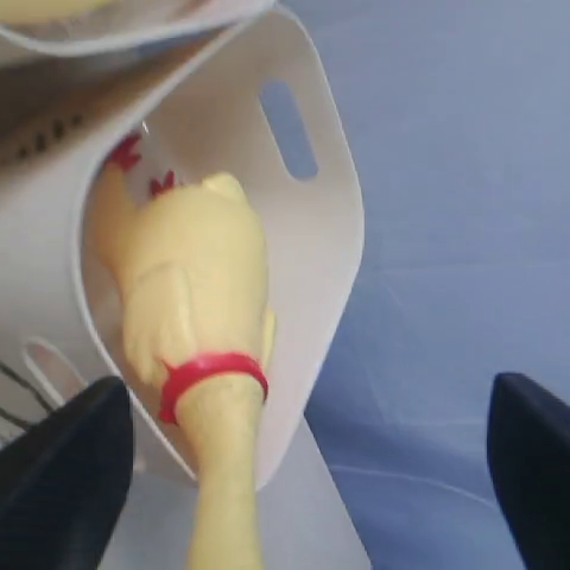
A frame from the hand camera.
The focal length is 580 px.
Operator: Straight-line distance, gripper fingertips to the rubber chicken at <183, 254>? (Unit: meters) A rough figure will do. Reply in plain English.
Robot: Straight-line range from the fingertips to the rubber chicken at <183, 254>: 0.16 meters.
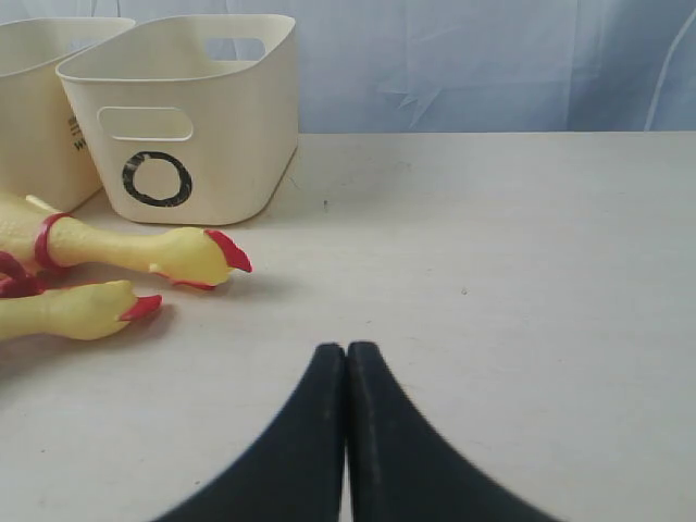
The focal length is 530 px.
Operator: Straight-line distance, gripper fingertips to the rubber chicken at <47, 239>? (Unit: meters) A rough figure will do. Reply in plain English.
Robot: Straight-line range from the fingertips to the rubber chicken at <47, 239>: 0.37 meters.
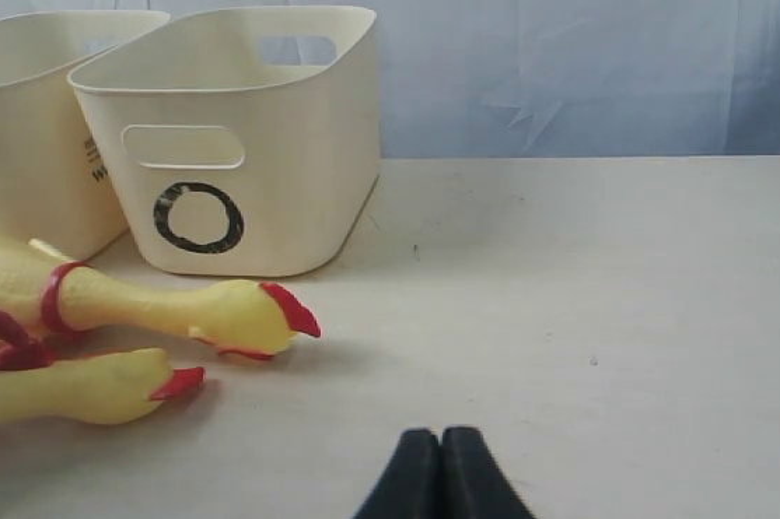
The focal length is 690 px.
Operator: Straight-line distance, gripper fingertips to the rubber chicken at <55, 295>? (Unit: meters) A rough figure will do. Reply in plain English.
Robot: Straight-line range from the fingertips to the rubber chicken at <55, 295>: 0.37 meters.
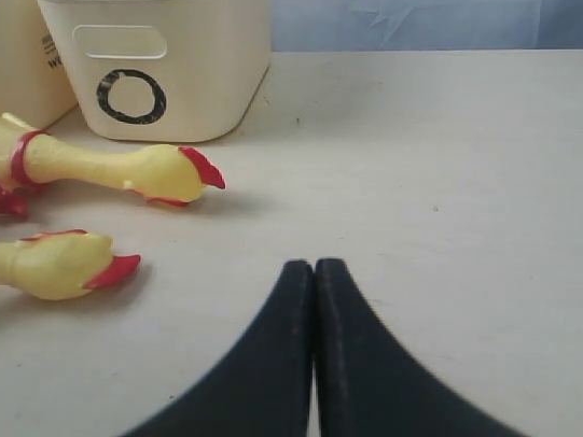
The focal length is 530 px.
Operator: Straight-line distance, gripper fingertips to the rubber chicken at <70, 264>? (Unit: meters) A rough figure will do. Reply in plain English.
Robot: Straight-line range from the fingertips to the rubber chicken at <70, 264>: 0.28 meters.
